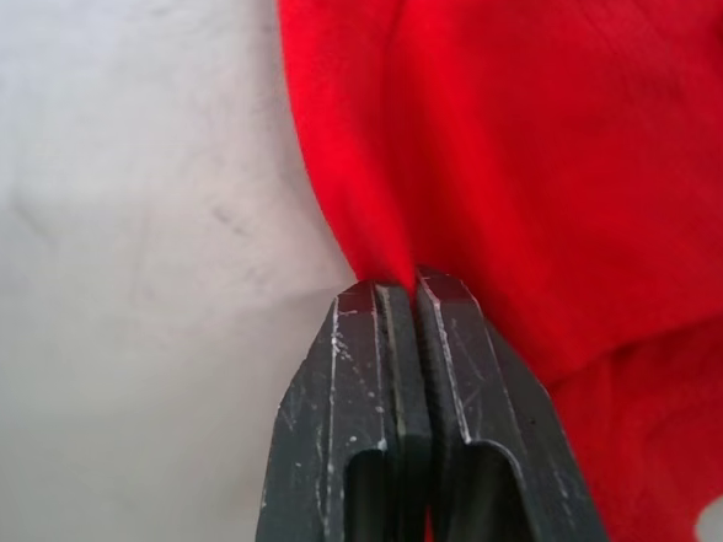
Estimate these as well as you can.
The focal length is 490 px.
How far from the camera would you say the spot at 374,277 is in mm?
85 millimetres
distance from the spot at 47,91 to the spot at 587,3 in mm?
110 millimetres
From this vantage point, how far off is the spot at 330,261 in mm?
99 millimetres
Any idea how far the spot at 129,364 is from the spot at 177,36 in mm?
64 millimetres
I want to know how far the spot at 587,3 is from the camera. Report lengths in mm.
103 millimetres
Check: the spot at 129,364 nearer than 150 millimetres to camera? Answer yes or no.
Yes
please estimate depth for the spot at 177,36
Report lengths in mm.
93 millimetres
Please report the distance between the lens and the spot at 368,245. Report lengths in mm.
86 millimetres
